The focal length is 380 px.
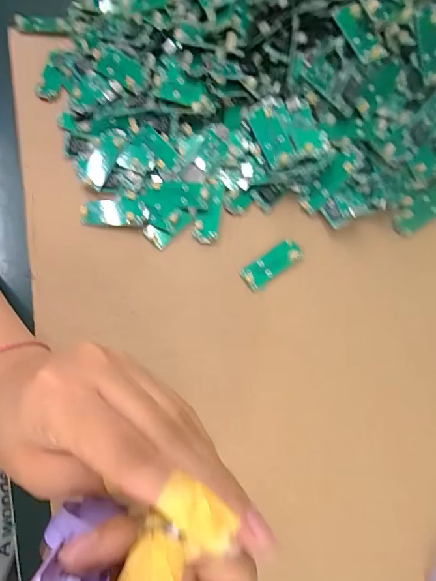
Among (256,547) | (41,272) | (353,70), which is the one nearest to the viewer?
(256,547)

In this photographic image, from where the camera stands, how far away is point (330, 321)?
0.29 meters

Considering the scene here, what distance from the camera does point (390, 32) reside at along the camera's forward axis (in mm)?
311

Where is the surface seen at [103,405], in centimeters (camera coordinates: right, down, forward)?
(-4.2, 4.2, 13.0)

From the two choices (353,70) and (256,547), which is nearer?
(256,547)

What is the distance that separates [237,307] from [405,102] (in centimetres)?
20.2

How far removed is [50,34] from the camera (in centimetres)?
34.6

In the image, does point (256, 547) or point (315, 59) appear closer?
point (256, 547)

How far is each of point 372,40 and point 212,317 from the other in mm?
218

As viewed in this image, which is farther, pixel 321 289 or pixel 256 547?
pixel 321 289

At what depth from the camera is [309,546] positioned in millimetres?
231

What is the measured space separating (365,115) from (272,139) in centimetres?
7.5

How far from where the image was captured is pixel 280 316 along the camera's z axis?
0.946 feet

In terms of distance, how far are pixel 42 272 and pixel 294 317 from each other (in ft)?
0.62

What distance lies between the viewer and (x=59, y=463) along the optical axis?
0.443ft

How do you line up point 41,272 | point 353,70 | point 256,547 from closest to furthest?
1. point 256,547
2. point 41,272
3. point 353,70

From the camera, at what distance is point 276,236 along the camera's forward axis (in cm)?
30.7

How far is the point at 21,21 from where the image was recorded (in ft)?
1.14

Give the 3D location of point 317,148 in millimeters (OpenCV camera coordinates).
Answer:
(67, -97, 297)

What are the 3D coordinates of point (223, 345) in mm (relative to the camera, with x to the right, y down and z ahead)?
(2, 43, 280)

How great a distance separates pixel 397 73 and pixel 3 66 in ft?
1.20

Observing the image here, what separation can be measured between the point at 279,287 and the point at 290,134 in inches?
4.30

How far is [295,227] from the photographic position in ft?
1.02
